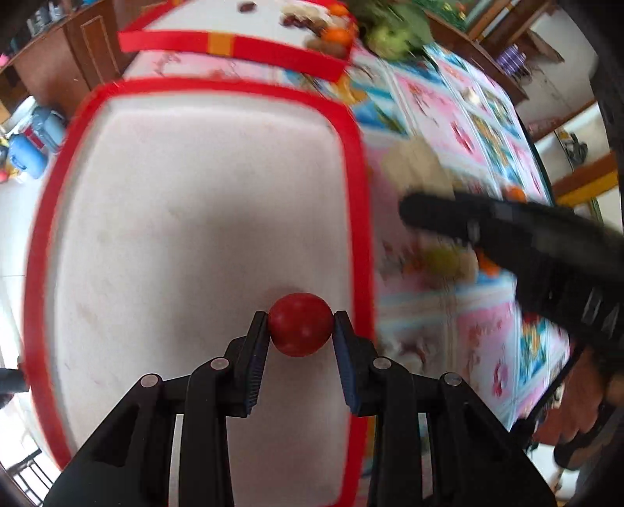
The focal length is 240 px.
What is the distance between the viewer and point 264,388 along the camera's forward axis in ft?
0.407

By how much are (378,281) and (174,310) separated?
133mm

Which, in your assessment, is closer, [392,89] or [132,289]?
[132,289]

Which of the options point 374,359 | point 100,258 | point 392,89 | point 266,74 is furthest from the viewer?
point 392,89

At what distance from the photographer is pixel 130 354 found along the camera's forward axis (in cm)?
10.6

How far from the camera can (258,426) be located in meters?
0.117

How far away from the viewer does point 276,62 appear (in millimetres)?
180

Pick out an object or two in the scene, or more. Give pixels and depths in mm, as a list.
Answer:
- chunk (415,166): 91 mm
- red tomato (299,324): 107 mm
- empty red-rimmed white tray (353,164): 152 mm

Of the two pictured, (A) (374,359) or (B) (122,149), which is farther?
(B) (122,149)

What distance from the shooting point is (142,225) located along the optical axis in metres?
0.123

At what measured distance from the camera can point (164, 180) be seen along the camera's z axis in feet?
0.432

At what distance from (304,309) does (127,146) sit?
0.166m

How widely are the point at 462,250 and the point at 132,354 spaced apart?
0.248 m

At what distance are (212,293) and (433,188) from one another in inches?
4.93

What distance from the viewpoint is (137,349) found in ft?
0.355

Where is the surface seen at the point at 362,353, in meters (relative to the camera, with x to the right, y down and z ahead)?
(0.024, 0.038, 0.085)

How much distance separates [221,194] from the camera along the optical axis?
0.461 feet

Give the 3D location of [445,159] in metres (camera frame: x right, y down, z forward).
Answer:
(0.157, -0.104, 0.210)
